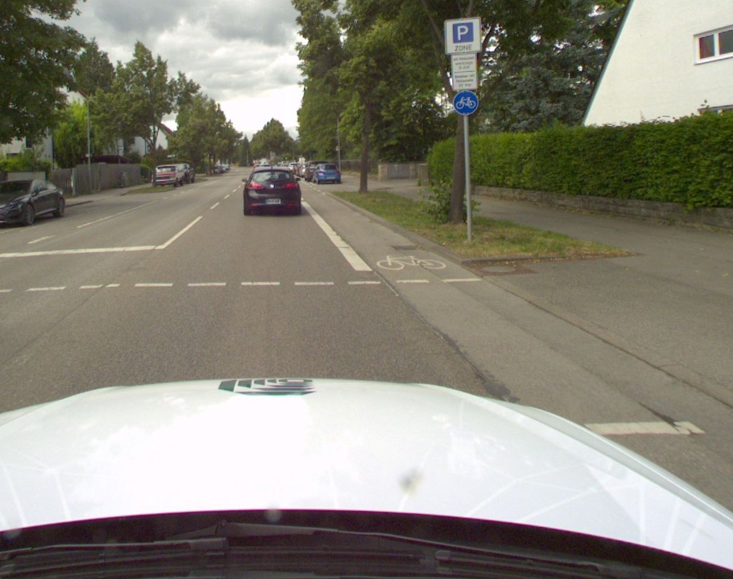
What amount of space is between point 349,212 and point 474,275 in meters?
9.85

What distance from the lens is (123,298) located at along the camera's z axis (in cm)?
633

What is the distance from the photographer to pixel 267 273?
317 inches

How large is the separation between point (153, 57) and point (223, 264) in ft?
113

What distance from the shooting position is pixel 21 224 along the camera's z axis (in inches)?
640

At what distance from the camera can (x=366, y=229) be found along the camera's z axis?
1317cm

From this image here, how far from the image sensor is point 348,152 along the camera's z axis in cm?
5935

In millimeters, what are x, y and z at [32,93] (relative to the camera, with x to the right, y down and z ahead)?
(-12175, -6805, 18361)

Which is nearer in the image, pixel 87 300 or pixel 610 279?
pixel 87 300

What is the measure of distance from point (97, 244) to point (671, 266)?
9.59 m

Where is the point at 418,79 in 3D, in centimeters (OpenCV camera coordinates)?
(218, -862, 2376)

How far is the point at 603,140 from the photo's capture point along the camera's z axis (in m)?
14.0

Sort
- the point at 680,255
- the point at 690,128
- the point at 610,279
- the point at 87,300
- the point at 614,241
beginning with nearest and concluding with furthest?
the point at 87,300 < the point at 610,279 < the point at 680,255 < the point at 614,241 < the point at 690,128

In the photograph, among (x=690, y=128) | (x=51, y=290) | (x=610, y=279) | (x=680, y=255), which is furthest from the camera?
(x=690, y=128)

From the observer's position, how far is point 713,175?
10.8 m

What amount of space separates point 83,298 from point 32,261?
357cm

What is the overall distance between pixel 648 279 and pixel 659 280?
4.4 inches

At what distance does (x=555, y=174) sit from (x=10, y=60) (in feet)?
69.1

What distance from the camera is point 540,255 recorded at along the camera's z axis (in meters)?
9.11

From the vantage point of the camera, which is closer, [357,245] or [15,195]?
[357,245]

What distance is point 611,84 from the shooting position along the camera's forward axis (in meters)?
27.0

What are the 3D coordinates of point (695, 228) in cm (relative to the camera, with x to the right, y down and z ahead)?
(563, -117, 1139)

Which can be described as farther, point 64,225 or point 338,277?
point 64,225
